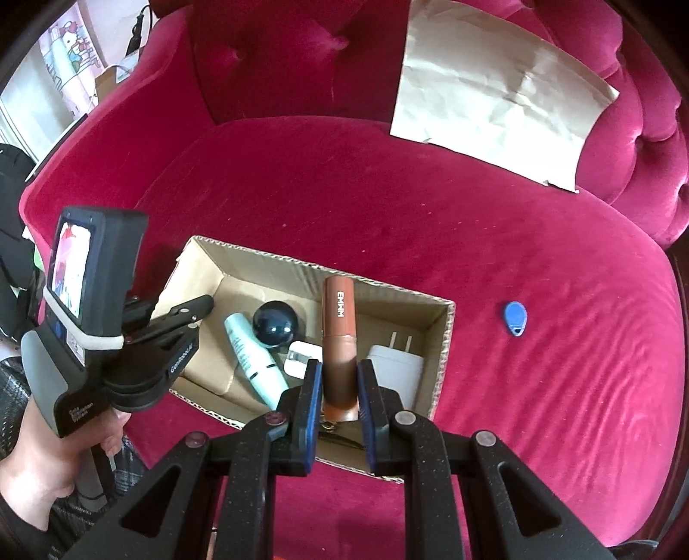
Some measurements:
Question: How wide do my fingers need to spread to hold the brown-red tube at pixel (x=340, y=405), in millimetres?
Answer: Probably around 15 mm.

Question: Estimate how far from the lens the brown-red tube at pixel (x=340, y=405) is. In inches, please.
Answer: I'd estimate 4.4 in.

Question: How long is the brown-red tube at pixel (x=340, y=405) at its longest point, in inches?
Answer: I make the brown-red tube at pixel (x=340, y=405) about 2.7 in.

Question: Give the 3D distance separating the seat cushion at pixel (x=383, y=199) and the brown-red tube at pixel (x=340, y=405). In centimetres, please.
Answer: It's about 22.7 cm.

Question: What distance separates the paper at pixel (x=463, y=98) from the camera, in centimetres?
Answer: I'd say 24.2 cm.

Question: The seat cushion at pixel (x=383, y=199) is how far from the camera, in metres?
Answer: About 0.270 m.

